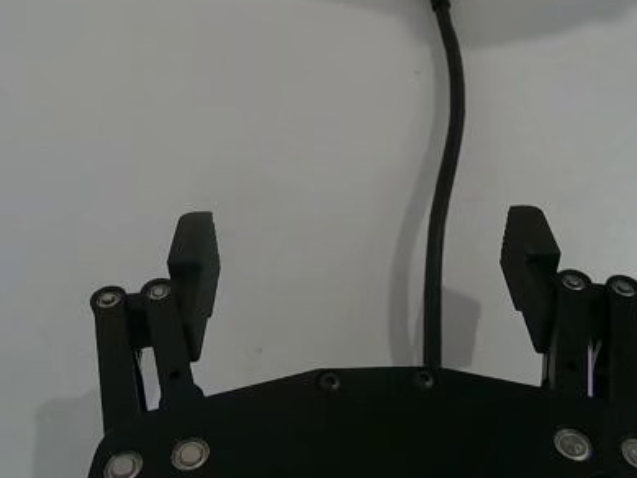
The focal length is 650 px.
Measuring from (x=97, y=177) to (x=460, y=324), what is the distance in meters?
0.130

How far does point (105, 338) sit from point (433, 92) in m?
0.136

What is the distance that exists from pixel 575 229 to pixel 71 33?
0.194 m

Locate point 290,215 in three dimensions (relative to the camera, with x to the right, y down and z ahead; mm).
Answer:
(-9, -8, 210)

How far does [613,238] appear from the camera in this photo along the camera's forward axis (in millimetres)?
195

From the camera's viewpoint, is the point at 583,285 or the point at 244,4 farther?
the point at 244,4

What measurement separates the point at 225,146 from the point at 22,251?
77 mm

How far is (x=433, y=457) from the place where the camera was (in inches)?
4.04

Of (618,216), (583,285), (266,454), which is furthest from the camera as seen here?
(618,216)

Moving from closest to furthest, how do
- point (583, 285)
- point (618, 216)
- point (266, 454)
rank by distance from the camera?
point (266, 454)
point (583, 285)
point (618, 216)

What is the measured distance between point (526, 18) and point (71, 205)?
0.174 meters

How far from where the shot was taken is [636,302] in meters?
0.142

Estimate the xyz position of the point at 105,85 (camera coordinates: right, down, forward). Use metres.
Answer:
(-0.077, -0.055, 0.231)

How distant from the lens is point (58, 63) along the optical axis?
23.7 centimetres

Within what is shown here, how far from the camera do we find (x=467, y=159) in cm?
20.9

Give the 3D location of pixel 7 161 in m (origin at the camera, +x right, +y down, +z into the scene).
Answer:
(-0.110, -0.028, 0.228)

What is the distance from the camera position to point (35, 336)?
8.34 inches

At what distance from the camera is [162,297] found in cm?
14.9

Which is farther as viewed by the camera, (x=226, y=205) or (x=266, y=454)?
(x=226, y=205)

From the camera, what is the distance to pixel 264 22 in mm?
236

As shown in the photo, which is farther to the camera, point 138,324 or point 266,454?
point 138,324

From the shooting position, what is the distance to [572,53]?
220mm
